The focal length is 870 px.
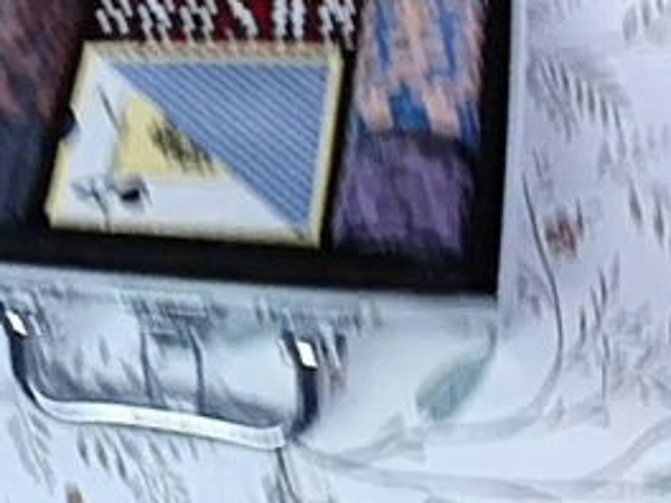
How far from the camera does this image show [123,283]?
25.2 centimetres

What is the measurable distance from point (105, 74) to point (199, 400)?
114 millimetres

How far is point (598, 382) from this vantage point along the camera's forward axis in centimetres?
25.5

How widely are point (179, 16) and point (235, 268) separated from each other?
9.8 cm

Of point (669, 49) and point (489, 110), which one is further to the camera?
point (669, 49)

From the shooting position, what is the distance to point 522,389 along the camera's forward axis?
258 mm

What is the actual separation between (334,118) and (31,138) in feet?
0.330

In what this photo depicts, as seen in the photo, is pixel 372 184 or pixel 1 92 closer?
pixel 372 184

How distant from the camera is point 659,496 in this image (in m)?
0.242

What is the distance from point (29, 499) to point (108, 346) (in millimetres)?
58

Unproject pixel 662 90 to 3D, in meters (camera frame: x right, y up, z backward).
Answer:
(0.112, 0.055, -0.280)

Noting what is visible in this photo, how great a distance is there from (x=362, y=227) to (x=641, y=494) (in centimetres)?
11.6

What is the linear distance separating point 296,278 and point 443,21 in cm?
8.7

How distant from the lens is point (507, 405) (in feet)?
0.844

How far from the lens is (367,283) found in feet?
0.790

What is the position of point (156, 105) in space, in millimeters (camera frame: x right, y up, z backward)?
(-58, 48, -277)

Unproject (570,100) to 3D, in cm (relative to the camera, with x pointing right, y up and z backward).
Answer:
(8.0, 5.1, -28.4)

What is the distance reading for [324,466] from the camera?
0.259 m

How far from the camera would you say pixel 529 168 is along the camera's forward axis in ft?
0.914

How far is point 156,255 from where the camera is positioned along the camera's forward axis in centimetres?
25.6

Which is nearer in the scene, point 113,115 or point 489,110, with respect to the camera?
point 489,110
